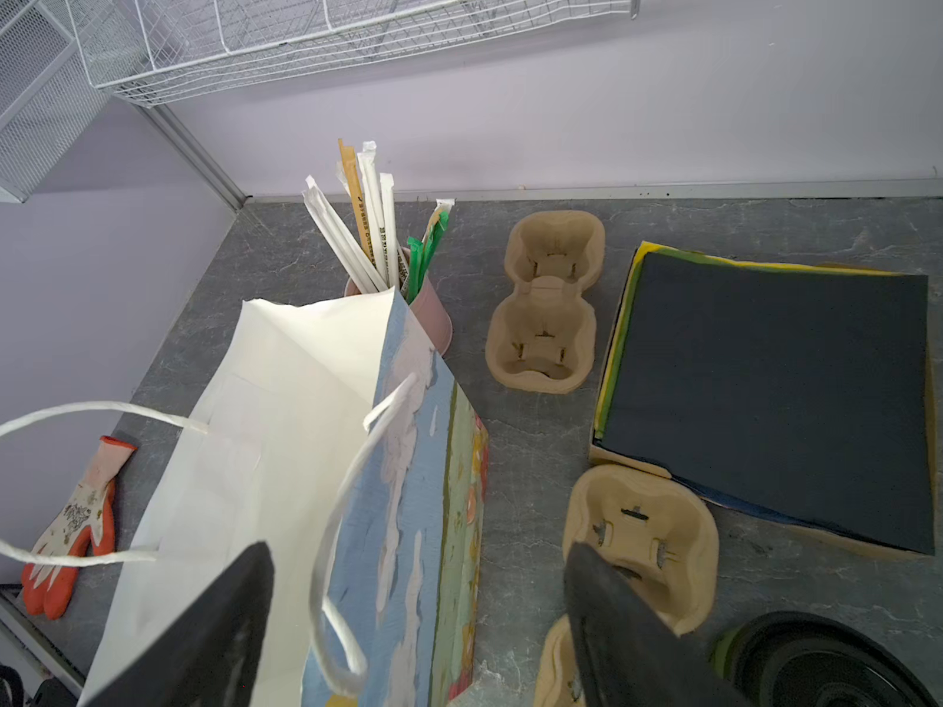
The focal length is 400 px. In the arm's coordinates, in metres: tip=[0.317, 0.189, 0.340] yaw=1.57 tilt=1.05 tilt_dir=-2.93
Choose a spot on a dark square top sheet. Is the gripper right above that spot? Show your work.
Dark square top sheet: pixel (762, 398)
Where the gripper would land: (537, 586)
Error right in the image ≈ 0.202 m
Error up in the image ≈ 0.120 m
Image right, in the arm's axes = (cos(yaw), sin(yaw)) = (cos(1.57), sin(1.57)) = (0.001, 1.000)
Image up, in the arm's axes = (-sin(yaw), cos(yaw)) = (-1.000, 0.001)
Move = error right × image right + error up × image up = 0.202 × (0.001, 1.000) + 0.120 × (-1.000, 0.001) = (-0.120, 0.202) m
Target = tip + move = (0.317, 0.189) + (-0.120, 0.202) = (0.197, 0.391) m
Distance to move = √((-0.120)² + 0.202²) = 0.235 m
Lined up (within 0.02 m)? 0.235 ≥ 0.02, so no
